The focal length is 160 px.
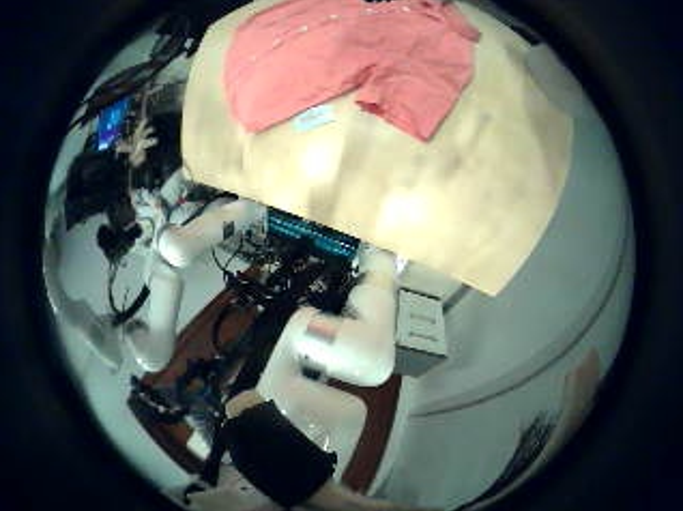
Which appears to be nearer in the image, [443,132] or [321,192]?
[443,132]

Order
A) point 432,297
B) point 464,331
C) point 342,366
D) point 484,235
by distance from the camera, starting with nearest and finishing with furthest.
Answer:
point 342,366 → point 484,235 → point 464,331 → point 432,297

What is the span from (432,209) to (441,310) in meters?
1.141

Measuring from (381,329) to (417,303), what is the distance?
112.7 centimetres

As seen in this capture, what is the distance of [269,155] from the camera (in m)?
0.336

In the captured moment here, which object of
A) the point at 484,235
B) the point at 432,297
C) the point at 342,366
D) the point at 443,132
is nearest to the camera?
the point at 342,366

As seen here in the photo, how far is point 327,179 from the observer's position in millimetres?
336

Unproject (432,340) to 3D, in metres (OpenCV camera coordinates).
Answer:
(0.610, 0.567, 0.926)

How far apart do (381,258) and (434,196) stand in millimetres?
183

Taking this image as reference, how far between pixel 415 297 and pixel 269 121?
54.62 inches

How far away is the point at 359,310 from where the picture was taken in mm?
265

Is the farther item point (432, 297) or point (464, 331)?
point (432, 297)

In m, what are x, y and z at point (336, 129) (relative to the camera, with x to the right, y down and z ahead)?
(-0.009, -0.250, 0.271)

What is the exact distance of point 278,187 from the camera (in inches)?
14.97

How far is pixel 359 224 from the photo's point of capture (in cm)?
37.4

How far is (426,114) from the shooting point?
0.642 feet

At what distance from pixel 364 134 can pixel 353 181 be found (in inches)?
3.89

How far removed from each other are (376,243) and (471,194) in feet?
0.780

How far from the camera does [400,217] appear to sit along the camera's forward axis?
1.106 feet

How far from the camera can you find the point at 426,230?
1.094 ft

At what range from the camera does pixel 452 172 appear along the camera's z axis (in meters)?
0.253

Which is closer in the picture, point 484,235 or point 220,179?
point 484,235

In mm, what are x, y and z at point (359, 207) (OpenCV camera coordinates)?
(41, -107, 351)
